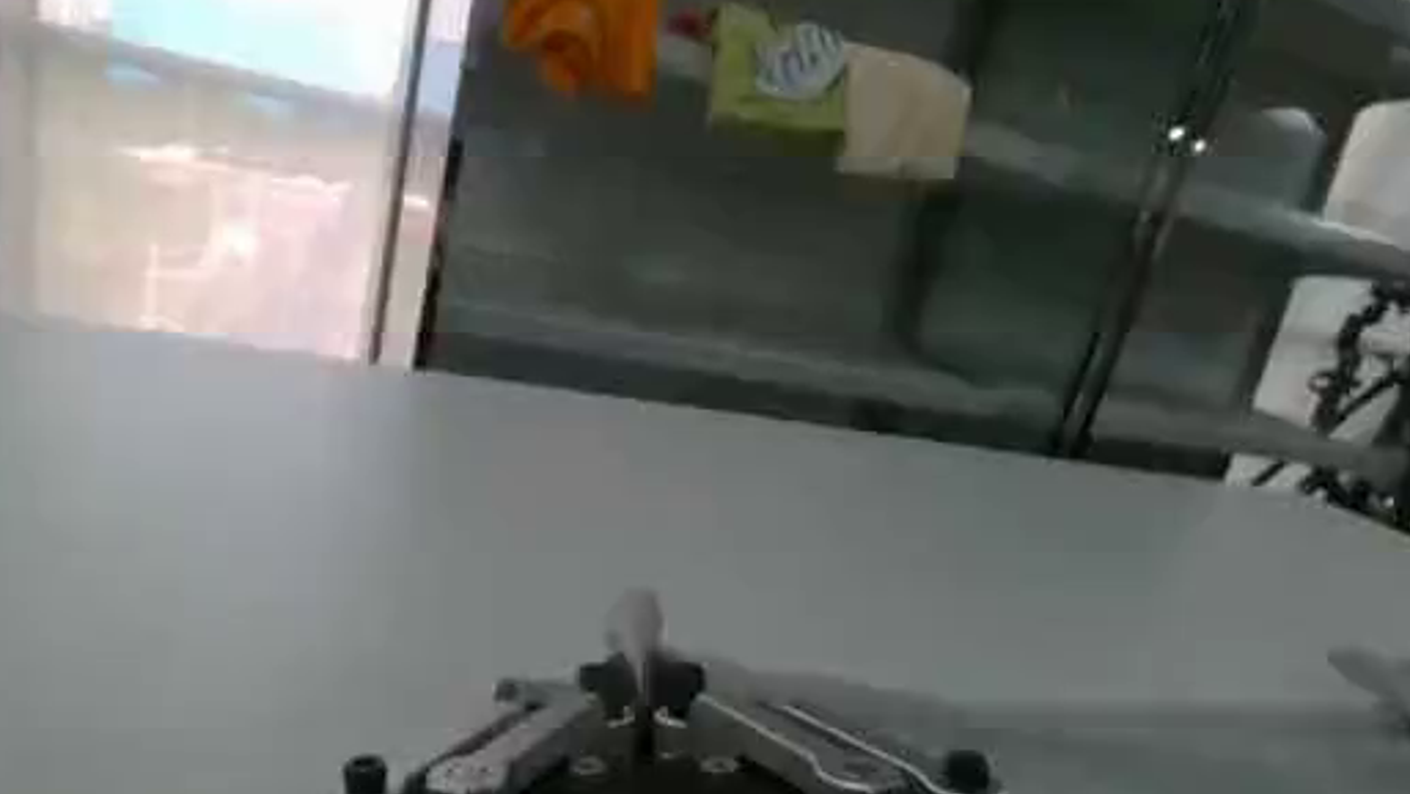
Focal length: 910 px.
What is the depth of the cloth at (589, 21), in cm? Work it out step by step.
Actual span ≈ 18.0 cm
Opposite edges: (507, 13), (657, 29)
Span in pixels = sqrt((657 - 507)^2 + (29 - 13)^2) = 151 px
Distance from the camera = focal length * actual span / span in pixels = 910 * 18.0 / 151 = 108.5 cm
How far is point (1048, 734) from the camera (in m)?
0.31
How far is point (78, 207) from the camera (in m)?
1.53
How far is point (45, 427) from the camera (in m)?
0.39
